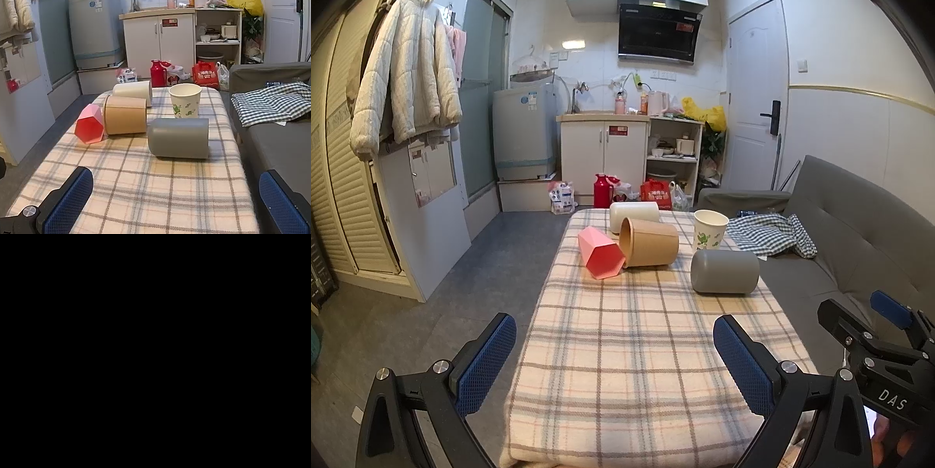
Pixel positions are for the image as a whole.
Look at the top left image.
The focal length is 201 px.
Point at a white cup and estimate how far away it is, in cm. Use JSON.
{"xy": [133, 91], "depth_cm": 51.2}
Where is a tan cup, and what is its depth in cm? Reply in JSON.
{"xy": [125, 114], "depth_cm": 39.6}
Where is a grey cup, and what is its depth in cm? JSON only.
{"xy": [178, 138], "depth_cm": 32.9}
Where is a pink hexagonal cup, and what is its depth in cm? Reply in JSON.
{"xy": [89, 124], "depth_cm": 39.2}
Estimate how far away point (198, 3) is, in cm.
186.1
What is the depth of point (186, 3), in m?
2.046
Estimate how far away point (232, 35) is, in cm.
200.3
